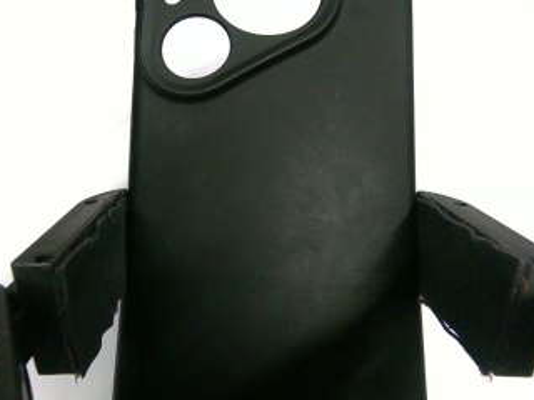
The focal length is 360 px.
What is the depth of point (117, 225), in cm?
8.5
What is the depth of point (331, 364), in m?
0.083
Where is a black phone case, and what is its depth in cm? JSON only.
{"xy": [271, 305], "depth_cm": 8.4}
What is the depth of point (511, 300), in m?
0.060
